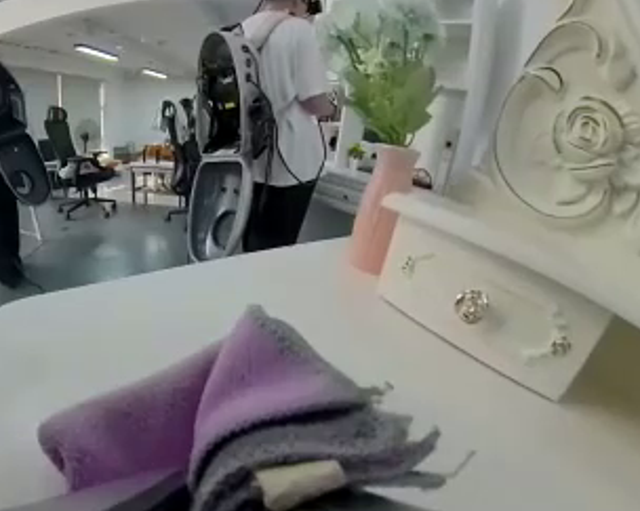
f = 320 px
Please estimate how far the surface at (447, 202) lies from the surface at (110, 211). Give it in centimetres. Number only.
353.5
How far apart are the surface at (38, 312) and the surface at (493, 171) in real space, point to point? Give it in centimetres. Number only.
42.0
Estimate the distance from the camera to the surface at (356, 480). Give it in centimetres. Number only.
6.9
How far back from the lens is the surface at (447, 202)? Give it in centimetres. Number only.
33.1
